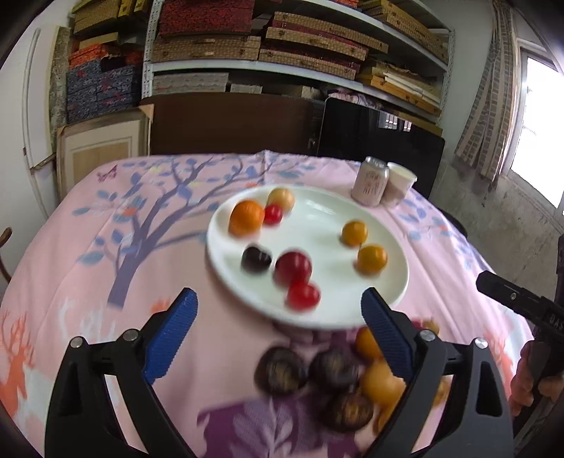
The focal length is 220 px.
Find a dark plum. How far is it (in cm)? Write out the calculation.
Pixel: (256, 260)
Opposite edges: (243, 253), (268, 267)
Size in the image = √((268 - 243)² + (267 - 253)²) = 29 px
Physical size ≈ 3.1 cm
Distance from the camera = focal length · physical size / size in the image = 220 · 3.1 / 29 = 23.5 cm
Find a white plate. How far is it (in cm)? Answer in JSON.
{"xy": [317, 218], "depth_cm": 34.1}
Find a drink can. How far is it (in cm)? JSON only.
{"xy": [370, 185], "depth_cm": 39.6}
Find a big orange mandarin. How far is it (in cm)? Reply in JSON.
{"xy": [247, 217], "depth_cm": 26.8}
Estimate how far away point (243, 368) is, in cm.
15.7
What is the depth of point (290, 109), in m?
0.983
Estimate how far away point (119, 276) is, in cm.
20.2
